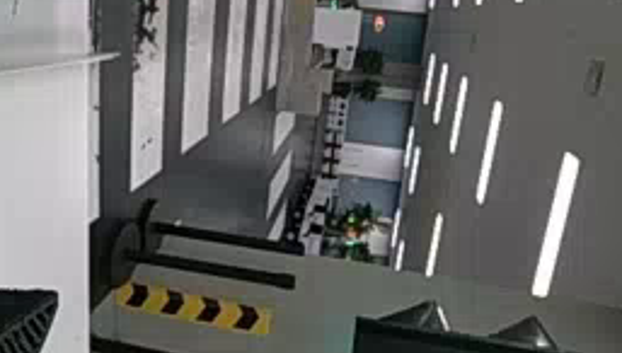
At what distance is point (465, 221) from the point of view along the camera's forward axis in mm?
7285

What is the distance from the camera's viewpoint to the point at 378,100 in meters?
14.285

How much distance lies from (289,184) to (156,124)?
20.680 ft

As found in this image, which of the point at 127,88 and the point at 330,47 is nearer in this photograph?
the point at 127,88

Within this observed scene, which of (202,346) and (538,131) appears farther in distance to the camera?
(538,131)

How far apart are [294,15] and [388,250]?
797.2 cm

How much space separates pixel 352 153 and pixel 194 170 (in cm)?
1115.4

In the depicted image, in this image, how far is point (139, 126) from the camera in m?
2.611

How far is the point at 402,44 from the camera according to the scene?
13948 mm

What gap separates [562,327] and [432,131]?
8.336 meters

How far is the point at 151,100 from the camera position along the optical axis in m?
2.693

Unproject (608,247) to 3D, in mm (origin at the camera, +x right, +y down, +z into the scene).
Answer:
(1814, 429, 3447)

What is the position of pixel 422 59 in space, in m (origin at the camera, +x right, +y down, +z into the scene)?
(2.899, -3.110, 13.979)

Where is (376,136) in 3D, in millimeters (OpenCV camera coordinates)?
(1737, -1106, 14456)

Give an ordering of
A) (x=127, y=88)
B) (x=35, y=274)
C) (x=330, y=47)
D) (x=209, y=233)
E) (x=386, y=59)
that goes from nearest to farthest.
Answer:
1. (x=35, y=274)
2. (x=127, y=88)
3. (x=209, y=233)
4. (x=330, y=47)
5. (x=386, y=59)

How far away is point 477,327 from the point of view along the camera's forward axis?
2757mm

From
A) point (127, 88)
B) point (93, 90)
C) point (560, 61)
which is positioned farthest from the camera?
point (560, 61)

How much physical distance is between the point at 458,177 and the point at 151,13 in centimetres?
637.8

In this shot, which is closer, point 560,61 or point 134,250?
point 134,250

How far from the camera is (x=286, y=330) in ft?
8.484

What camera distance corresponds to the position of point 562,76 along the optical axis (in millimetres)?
4540

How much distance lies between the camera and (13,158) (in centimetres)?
51.0

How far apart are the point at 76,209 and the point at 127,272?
2145 millimetres
